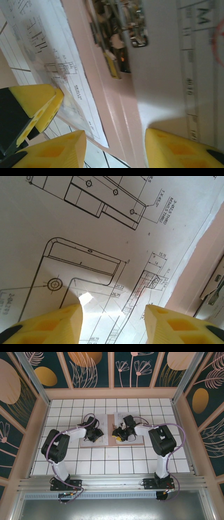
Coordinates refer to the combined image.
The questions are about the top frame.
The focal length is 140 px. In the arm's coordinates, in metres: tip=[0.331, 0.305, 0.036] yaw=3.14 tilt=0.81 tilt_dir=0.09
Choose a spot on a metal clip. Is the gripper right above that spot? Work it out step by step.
Metal clip: pixel (134, 29)
Going straight down, the gripper lands at: (133, 121)
Gap right in the image: about -0.001 m
Gap up in the image: about 0.066 m
Image right, in the arm's axes = (cos(yaw), sin(yaw)) = (cos(3.14), sin(3.14)) = (-1.000, 0.002)
Image up, in the arm's axes = (-sin(yaw), cos(yaw)) = (-0.002, -1.000)
Move = gap right * image right + gap up * image up = -0.001 * (-1.000, 0.002) + 0.066 * (-0.002, -1.000) = (0.001, -0.066) m
Goal = tip + move = (0.331, 0.305) + (0.001, -0.066) = (0.332, 0.239) m
Length of the move = sqrt(0.001^2 + (-0.066)^2) = 0.066 m
Lined up (within 0.02 m)? 0.066 >= 0.02, so no
